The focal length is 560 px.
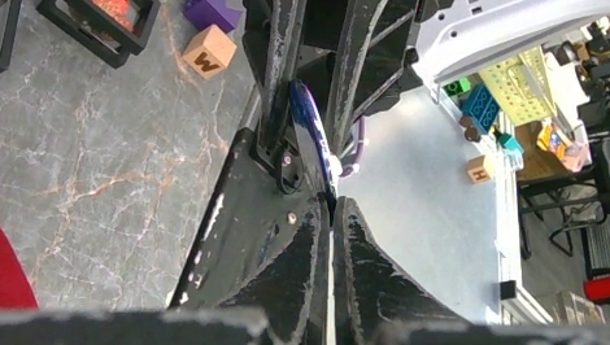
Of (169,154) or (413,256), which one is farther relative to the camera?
(413,256)

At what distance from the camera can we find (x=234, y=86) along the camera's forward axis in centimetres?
52.7

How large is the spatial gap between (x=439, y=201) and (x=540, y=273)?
302.0cm

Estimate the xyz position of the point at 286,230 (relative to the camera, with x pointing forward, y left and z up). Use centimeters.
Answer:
(51.6, 1.6, -5.2)

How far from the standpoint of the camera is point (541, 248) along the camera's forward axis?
3.62 metres

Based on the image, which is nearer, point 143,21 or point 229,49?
point 143,21

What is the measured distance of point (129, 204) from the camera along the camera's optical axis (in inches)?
15.99

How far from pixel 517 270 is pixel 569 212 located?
134.04 inches

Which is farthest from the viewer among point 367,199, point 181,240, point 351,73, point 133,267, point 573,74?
point 573,74

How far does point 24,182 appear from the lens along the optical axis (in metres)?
0.35

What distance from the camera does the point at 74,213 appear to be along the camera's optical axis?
0.38 m

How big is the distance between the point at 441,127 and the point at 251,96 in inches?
16.40

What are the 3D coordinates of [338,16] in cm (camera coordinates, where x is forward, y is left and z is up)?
(20.8, -1.3, 5.9)

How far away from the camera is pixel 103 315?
0.04 m

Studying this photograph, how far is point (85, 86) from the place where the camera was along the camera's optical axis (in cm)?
40.6

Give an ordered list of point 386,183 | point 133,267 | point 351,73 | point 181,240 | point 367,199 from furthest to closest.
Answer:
point 386,183
point 367,199
point 181,240
point 133,267
point 351,73

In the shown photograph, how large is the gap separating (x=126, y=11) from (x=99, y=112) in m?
0.09

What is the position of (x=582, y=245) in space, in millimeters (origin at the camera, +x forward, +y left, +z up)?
(4238, -2142, -567)

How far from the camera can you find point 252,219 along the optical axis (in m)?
0.49

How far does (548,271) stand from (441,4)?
3609 mm

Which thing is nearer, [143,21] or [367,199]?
[143,21]

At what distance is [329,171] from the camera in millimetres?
148

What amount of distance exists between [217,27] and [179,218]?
169 mm
